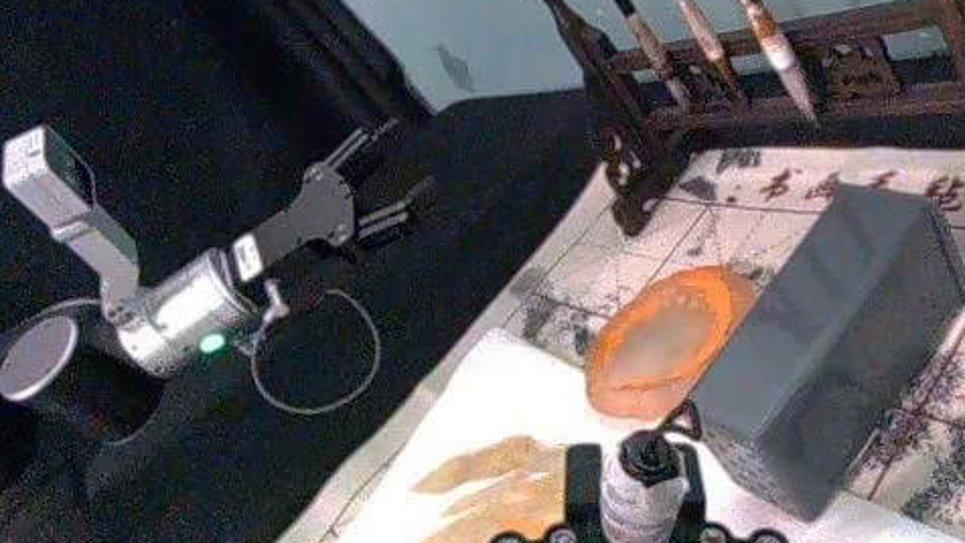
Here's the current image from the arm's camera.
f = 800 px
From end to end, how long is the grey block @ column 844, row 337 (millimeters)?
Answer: ~133 millimeters
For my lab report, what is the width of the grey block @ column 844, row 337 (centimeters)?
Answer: ~7.0 centimeters
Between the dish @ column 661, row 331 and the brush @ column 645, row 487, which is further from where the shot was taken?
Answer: the dish
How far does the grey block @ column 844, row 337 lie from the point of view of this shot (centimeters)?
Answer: ~29.2 centimeters
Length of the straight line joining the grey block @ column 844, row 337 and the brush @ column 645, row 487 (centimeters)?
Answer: ~18.1 centimeters
